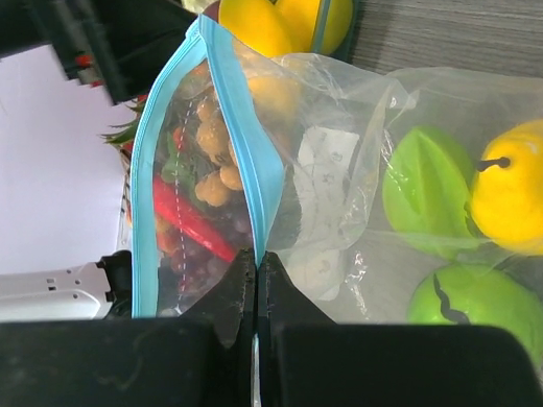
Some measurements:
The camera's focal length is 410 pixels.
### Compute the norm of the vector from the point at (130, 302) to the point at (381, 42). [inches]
Approximately 16.6 in.

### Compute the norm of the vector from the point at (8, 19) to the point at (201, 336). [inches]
Approximately 9.8 in.

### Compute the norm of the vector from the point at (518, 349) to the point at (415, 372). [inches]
Approximately 0.4 in.

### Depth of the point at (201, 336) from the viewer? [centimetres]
Approximately 3.9 cm.

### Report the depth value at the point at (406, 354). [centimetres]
Approximately 3.3 cm.

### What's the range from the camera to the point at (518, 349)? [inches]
Approximately 1.4 in.

